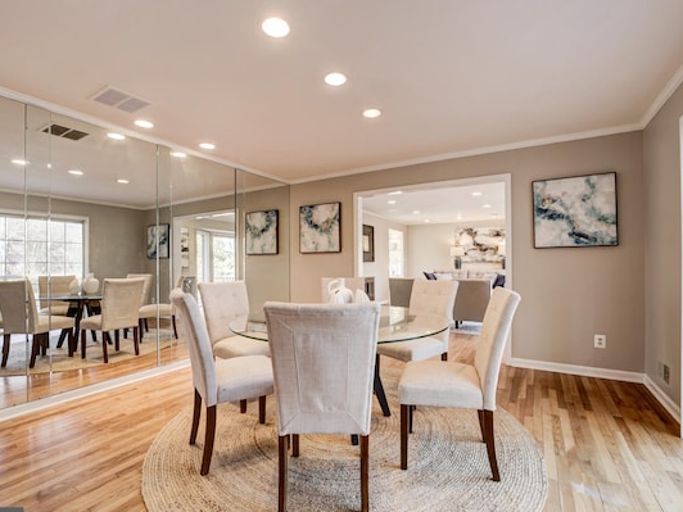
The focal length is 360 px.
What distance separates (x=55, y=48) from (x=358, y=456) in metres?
2.91

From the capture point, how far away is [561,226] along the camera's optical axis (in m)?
3.57

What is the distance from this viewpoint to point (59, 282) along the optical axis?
322 cm

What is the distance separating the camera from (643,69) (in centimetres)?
236

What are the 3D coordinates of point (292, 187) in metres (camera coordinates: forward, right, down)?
(5.44, -0.74, -1.01)

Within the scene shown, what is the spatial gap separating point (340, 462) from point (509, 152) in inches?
135

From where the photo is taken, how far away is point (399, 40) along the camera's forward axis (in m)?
2.04

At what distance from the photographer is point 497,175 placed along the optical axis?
12.7ft

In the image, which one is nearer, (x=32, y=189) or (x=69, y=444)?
(x=69, y=444)

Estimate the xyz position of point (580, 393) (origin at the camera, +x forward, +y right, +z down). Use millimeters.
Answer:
(3005, 2012, 1156)

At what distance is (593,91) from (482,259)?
8.31 m

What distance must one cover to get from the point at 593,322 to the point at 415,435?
232 cm

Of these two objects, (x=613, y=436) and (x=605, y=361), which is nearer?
(x=613, y=436)

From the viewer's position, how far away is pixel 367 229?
9226 mm

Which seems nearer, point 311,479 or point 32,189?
point 311,479

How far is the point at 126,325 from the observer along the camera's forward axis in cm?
372

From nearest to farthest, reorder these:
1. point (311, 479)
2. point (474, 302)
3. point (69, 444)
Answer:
1. point (311, 479)
2. point (69, 444)
3. point (474, 302)

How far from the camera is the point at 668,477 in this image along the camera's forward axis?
1.81 m

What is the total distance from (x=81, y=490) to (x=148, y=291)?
2.35 m

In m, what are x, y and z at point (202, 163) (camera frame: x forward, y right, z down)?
(4.27, -1.63, -1.08)

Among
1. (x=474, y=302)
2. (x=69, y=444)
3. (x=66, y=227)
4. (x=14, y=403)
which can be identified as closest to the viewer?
(x=69, y=444)

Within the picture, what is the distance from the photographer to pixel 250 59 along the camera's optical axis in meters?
2.22

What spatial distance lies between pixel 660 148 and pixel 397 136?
6.88 feet
